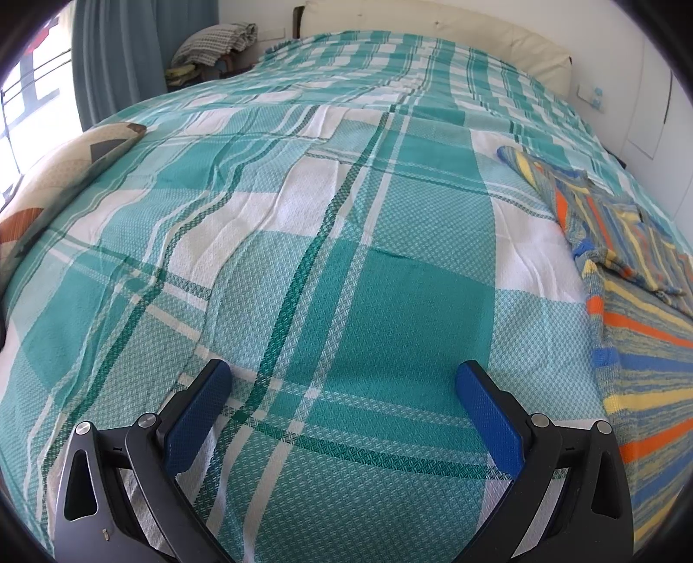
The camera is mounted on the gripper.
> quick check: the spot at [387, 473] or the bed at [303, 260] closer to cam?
spot at [387, 473]
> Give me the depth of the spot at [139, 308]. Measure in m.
0.097
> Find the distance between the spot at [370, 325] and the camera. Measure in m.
0.098
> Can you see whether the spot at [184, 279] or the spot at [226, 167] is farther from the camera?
spot at [226, 167]
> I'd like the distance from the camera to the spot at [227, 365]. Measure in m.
0.085
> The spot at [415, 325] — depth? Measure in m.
0.099
